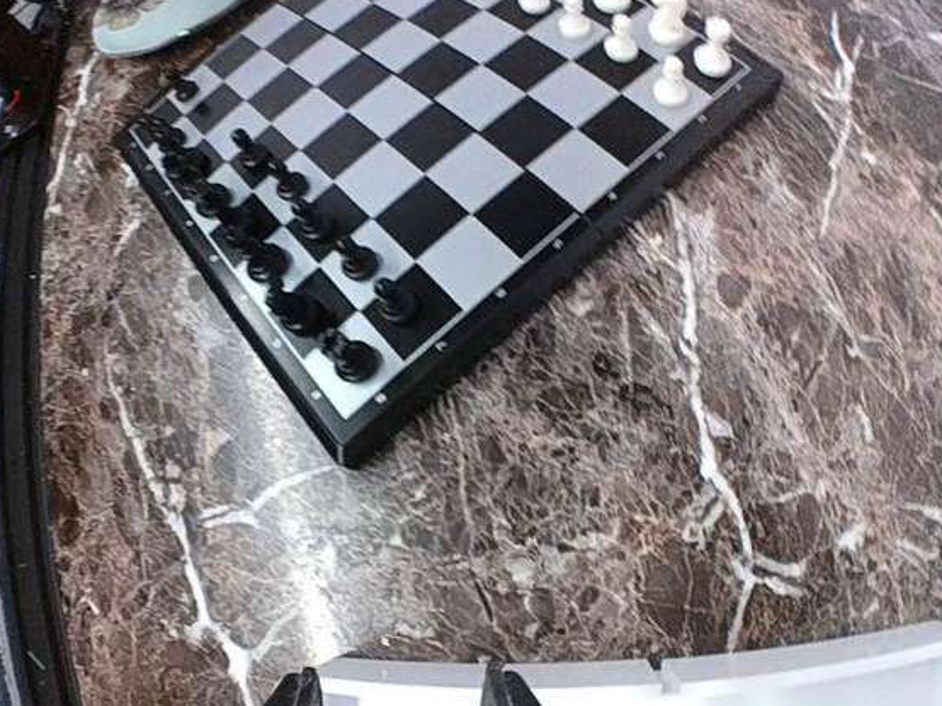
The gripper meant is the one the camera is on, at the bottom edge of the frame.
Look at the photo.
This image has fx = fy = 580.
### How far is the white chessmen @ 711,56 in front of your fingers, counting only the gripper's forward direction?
20.2 cm

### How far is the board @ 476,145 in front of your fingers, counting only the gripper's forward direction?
20.9 cm

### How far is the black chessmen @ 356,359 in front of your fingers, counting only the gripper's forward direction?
14.9 cm

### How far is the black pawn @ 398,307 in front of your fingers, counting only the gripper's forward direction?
16.2 cm

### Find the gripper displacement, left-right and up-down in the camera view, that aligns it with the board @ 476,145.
Right: 3.4 cm, then up: 8.7 cm

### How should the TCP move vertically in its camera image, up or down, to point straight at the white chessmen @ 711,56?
Up

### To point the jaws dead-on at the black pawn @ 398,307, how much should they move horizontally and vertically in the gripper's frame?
Left: 0.1 cm, then up: 2.2 cm

